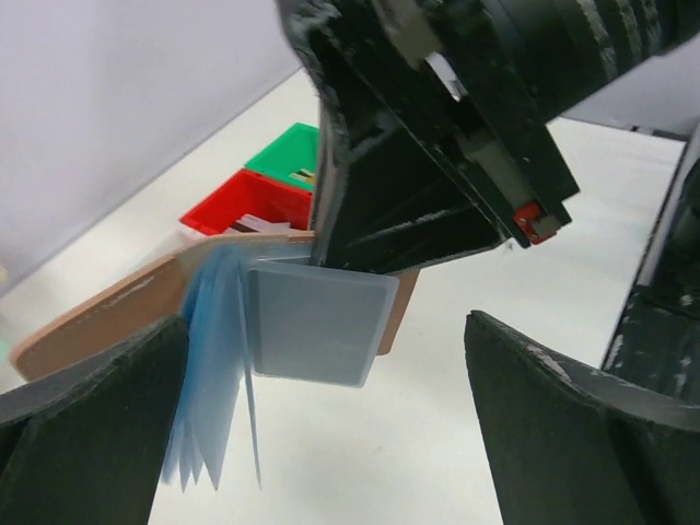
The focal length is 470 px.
Question: Estimate the distance between the camera and the spot at pixel (683, 364). [millimeters] Answer in JSON.
Answer: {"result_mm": 470}

Question: The spot at pixel (423, 186) is how far from the spot at pixel (683, 364) (millimeters)? Answer in JSON.
Answer: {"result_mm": 458}

Question: what depth is the spot at pixel (209, 380) at
[millimeters] Answer in JSON.
Answer: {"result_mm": 165}

Question: How far from the camera would you say the spot at pixel (306, 205) is (millimeters)? Answer in JSON.
Answer: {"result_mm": 600}

